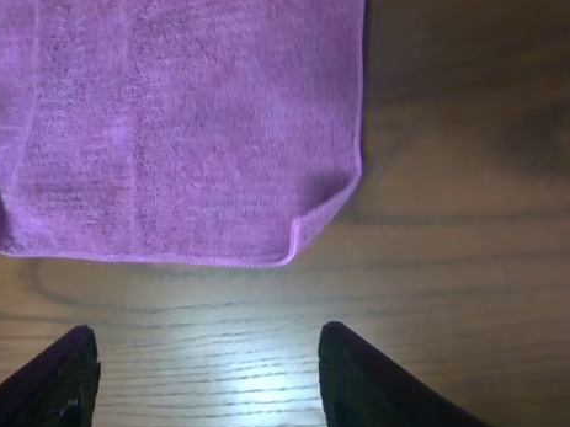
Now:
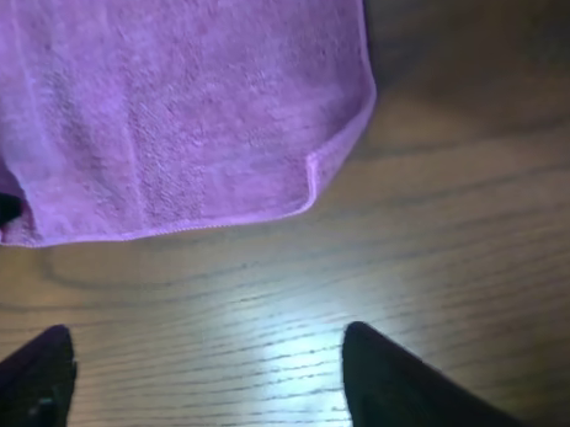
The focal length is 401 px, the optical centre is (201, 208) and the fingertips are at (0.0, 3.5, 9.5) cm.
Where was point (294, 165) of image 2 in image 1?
[281, 222]
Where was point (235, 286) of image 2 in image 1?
[218, 321]
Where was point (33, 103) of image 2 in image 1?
[37, 118]
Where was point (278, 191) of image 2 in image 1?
[263, 242]
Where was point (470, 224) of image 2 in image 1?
[433, 294]
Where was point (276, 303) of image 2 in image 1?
[255, 341]
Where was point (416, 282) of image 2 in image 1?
[382, 338]
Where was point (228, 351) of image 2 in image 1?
[205, 380]
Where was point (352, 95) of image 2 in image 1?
[341, 171]
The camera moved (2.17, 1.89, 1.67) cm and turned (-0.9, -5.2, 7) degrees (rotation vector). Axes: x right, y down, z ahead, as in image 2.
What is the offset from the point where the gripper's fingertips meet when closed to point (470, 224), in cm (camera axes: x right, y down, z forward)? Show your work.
Match in image 1: (433, 294)
Lens distortion: small
Without the rotation = (433, 294) rotated by (0.9, 5.2, -7) degrees = (493, 260)
Disparity in y = 260 - 224 = 36 px
Pixels from centre = 260 - 208 = 52 px
Depth = (focal length · move down - pixels from centre · move ahead) / disparity = (401 · 1.89 - 52 · 1.67) / 36 = (757.89 - 86.84) / 36 = 671.05 / 36 = 18.6 cm
Right of the camera = (x - centre x) · depth / focal length = (470 - 201) · 18.6 / 401 = 12.5 cm
Down from the camera = (y - centre y) · depth / focal length = (224 - 208) · 18.6 / 401 = 0.7 cm
Offset = (right, down, depth) - fingertips = (12.5, 0.7, 18.6) - (0.0, 3.5, 9.5) = (12.5, -2.8, 9.1) cm
Would the fingertips close on that exact spot? no
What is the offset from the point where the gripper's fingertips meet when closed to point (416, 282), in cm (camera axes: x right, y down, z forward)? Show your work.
Match in image 1: (382, 338)
Lens distortion: small
Without the rotation = (382, 338) rotated by (0.9, 5.2, -7) degrees = (442, 311)
Disparity in y = 311 - 282 = 29 px
Pixels from centre = 311 - 208 = 103 px
Depth = (focal length · move down - pixels from centre · move ahead) / disparity = (401 · 1.89 - 103 · 1.67) / 29 = (757.89 - 172.01) / 29 = 585.88 / 29 = 20.2 cm
Right of the camera = (x - centre x) · depth / focal length = (416 - 201) · 20.2 / 401 = 10.8 cm
Down from the camera = (y - centre y) · depth / focal length = (282 - 208) · 20.2 / 401 = 3.7 cm
Offset = (right, down, depth) - fingertips = (10.8, 3.7, 20.2) - (0.0, 3.5, 9.5) = (10.8, 0.2, 10.7) cm
Would the fingertips close on that exact spot? no
